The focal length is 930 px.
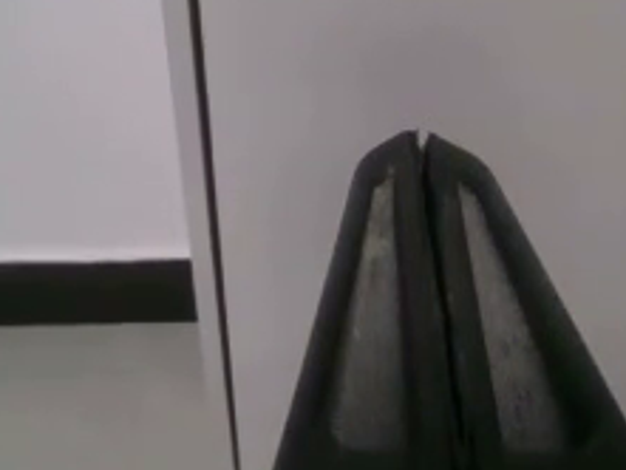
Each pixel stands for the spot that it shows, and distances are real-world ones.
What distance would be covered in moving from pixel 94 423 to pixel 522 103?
0.46 m

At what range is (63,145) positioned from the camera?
0.63 metres

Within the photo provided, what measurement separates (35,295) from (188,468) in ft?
0.59

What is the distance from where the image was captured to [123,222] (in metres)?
0.67

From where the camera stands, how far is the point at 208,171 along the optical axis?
1.047 feet

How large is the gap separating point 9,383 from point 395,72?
494 millimetres

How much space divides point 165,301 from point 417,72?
1.488ft

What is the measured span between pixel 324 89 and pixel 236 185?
4.9 cm

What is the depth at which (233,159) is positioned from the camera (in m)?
0.32

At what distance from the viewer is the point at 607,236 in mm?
358

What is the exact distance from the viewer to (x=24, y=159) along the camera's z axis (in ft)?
2.07

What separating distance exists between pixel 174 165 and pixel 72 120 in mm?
74

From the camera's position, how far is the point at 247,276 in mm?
356

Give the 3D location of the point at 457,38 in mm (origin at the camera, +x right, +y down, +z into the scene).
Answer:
(46, -62, 290)

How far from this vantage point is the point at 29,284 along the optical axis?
70.2 cm

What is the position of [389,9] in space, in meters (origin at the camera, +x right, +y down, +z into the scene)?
(0.023, -0.069, 0.281)

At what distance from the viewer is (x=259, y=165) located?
320 mm

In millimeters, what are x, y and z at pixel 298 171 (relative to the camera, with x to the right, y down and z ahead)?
(-5, -22, 323)
